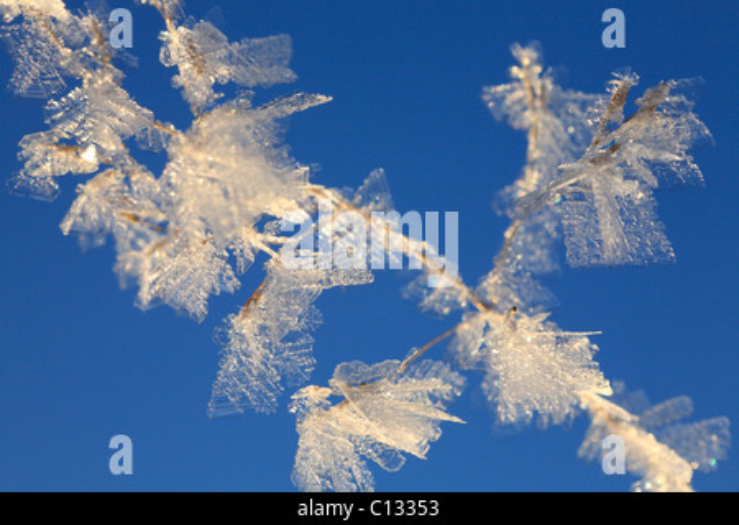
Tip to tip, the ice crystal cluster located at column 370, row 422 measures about 0.017 m.
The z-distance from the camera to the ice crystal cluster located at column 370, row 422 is 0.079 m.
